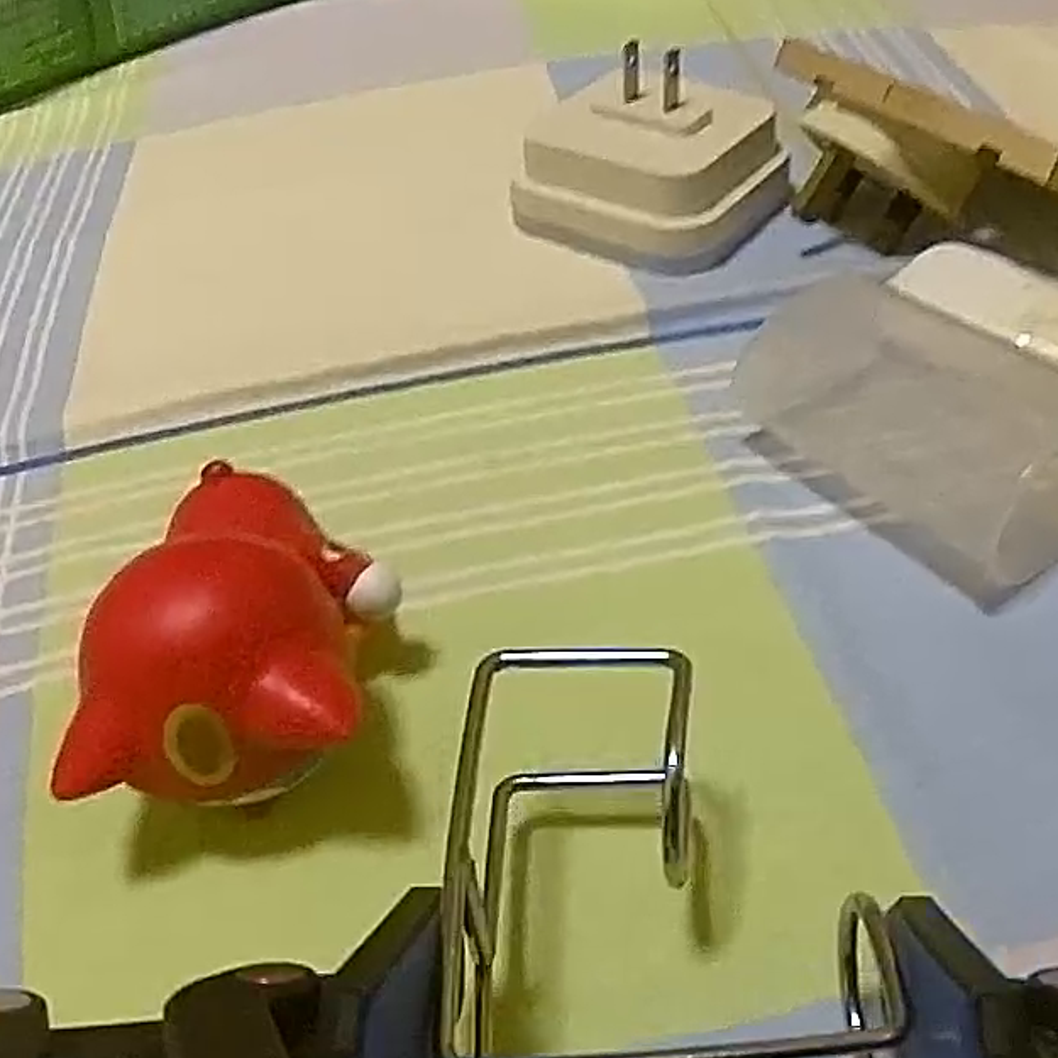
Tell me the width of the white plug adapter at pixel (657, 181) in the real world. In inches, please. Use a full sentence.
A gripper closing on the white plug adapter at pixel (657, 181) needs an opening of about 2.8 inches.
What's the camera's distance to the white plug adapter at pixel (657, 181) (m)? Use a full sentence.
The white plug adapter at pixel (657, 181) lies at roughly 0.306 metres from the camera.
